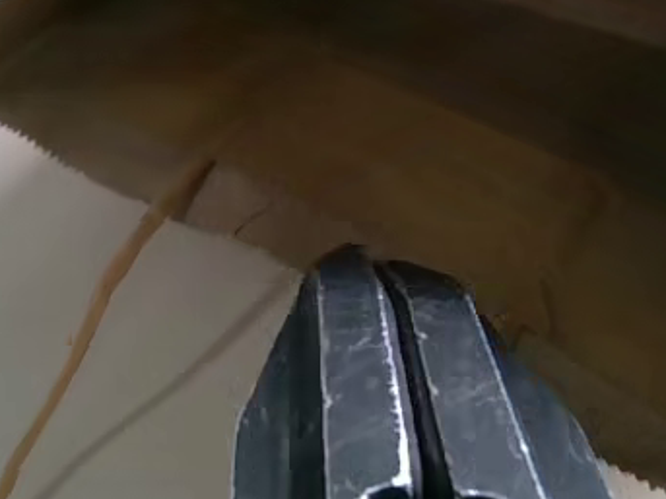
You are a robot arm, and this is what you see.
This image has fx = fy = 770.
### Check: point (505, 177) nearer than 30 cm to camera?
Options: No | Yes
Yes

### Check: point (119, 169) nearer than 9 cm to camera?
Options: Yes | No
No

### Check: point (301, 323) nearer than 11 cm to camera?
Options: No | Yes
Yes

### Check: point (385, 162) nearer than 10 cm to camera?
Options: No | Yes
No

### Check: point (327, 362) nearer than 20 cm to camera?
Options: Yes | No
Yes

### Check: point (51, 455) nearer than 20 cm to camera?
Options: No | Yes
Yes

